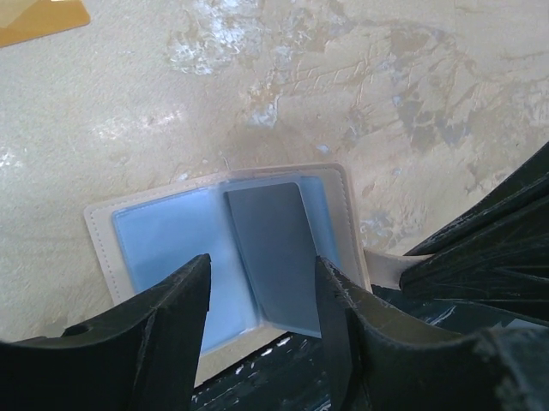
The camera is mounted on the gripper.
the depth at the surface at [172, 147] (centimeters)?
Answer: Around 18.3cm.
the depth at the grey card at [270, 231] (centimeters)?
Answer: Around 17.9cm.
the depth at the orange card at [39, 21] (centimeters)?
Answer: Around 15.2cm.
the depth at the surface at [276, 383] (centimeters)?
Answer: Around 22.5cm.
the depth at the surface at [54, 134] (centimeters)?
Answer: Around 15.9cm.
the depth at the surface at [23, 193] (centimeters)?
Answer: Around 15.6cm.
